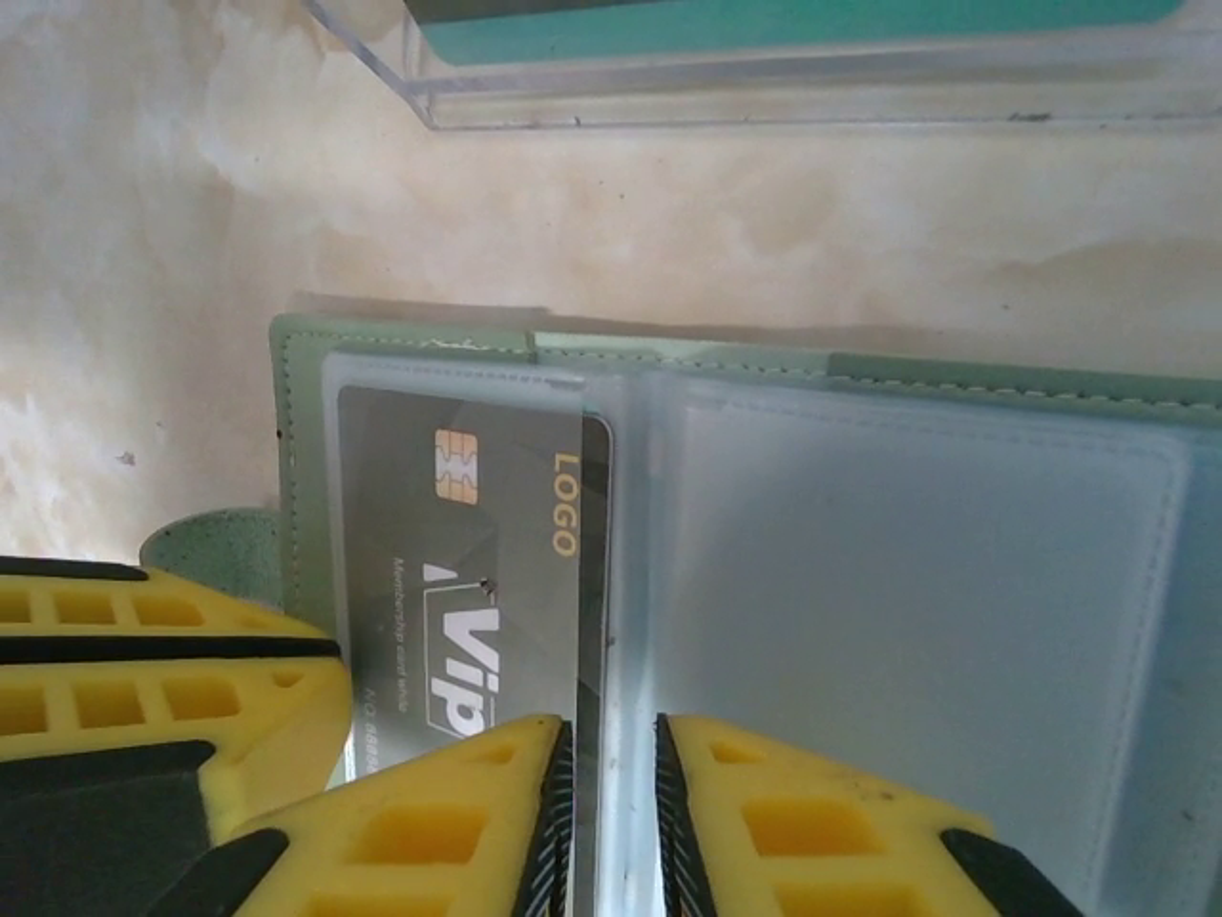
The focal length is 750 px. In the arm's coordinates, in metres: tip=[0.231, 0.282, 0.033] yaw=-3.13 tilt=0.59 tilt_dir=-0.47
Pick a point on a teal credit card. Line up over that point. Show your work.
Teal credit card: at (468, 33)
Spot straight below the gripper: (665, 703)
Offset right in the picture ≈ -0.026 m
Offset up in the picture ≈ 0.089 m
Picture right, in the arm's axes = (cos(yaw), sin(yaw)) = (cos(-3.13), sin(-3.13)) = (-1.000, -0.012)
Picture up, in the arm's axes = (-sin(yaw), cos(yaw)) = (0.012, -1.000)
Move = offset right × picture right + offset up × picture up = -0.026 × (-1.000, -0.012) + 0.089 × (0.012, -1.000) = (0.027, -0.089) m
Goal = tip + move = (0.231, 0.282) + (0.027, -0.089) = (0.258, 0.193) m
Distance to move = √(0.027² + (-0.089)²) = 0.093 m
Lined up to begin with (within 0.02 m)? 0.093 ≥ 0.02, so no
